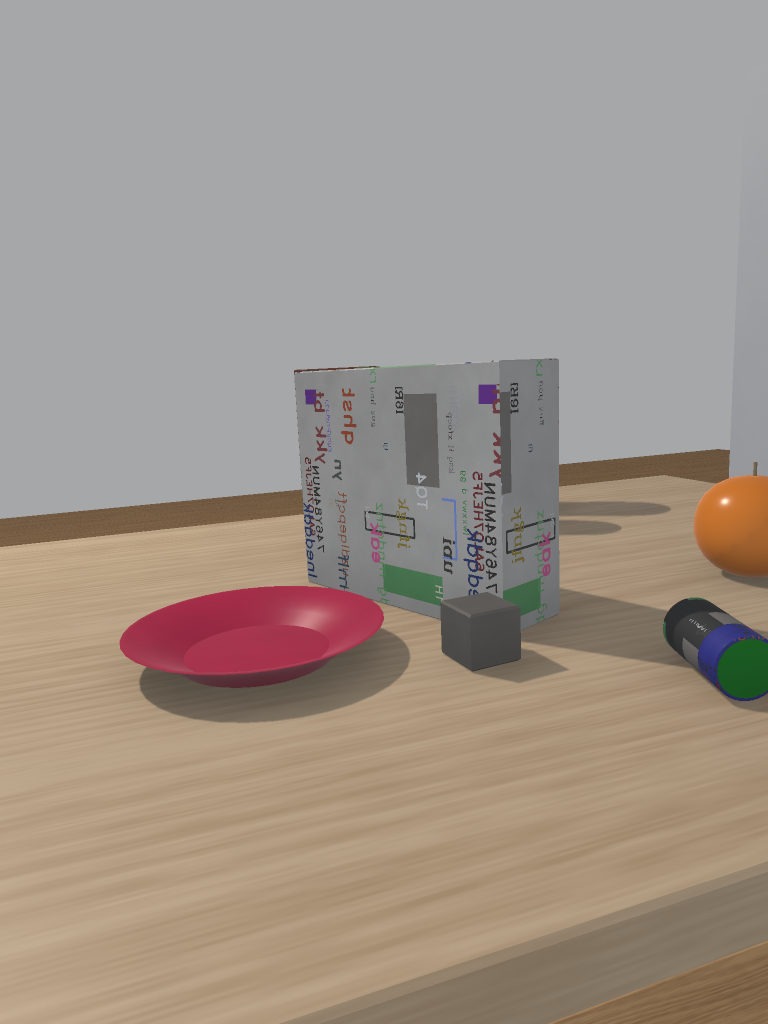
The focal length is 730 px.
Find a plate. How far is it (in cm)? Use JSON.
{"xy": [252, 634], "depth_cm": 46.2}
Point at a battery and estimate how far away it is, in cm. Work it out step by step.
Position in the image: (719, 648)
Endpoints: (703, 674), (738, 620)
Size in the image = sqrt((738 - 703)^2 + (674 - 620)^2) = 64 px
Actual size ≈ 3.2 cm
Distance from the camera = focal length * actual size / size in the image = 730 * 3.2 / 64 = 36.5 cm
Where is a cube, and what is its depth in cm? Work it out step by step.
Position in the image: (480, 630)
Endpoints: (441, 633), (520, 630)
Size in the image = sqrt((520 - 441)^2 + (633 - 630)^2) = 79 px
Actual size ≈ 4.5 cm
Distance from the camera = focal length * actual size / size in the image = 730 * 4.5 / 79 = 41.6 cm
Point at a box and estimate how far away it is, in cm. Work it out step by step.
Position in the image: (433, 482)
Endpoints: (426, 365), (435, 617)
Size in the image = sqrt((435 - 426)^2 + (617 - 365)^2) = 252 px
Actual size ≈ 16.5 cm
Distance from the camera = focal length * actual size / size in the image = 730 * 16.5 / 252 = 47.8 cm
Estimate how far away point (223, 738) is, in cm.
33.8
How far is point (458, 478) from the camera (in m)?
0.452
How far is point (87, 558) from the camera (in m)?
0.707
